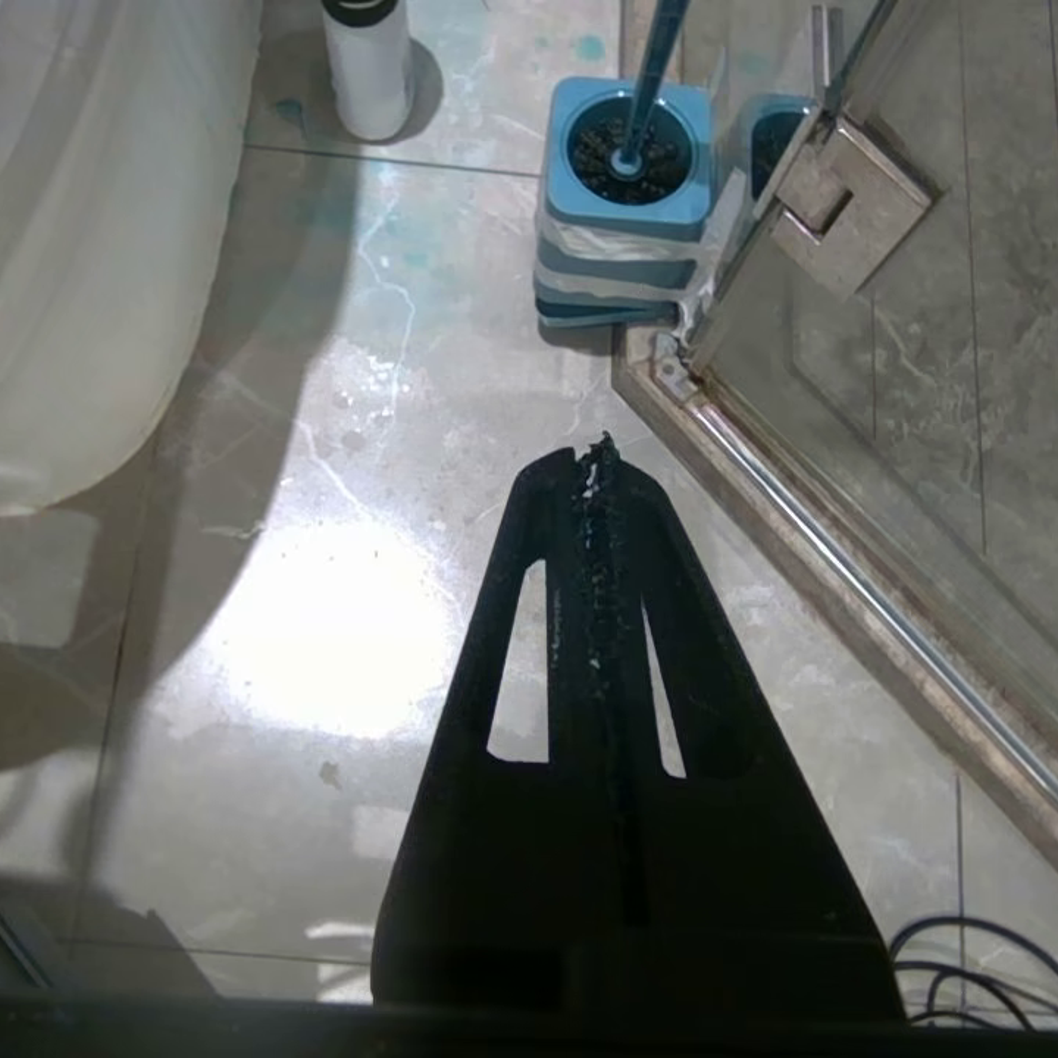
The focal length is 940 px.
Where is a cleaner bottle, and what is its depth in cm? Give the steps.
Position in the image: (379, 115)
Edge pixels: (331, 72), (411, 63)
Size in pixels = √((411 − 331)² + (72 − 63)²) = 81 px
Actual size ≈ 6.0 cm
Depth = focal length × actual size / size in pixels = 940 × 6.0 / 81 = 69.6 cm
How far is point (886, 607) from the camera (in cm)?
65.0
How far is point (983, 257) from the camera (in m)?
0.403
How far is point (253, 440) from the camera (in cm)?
70.4
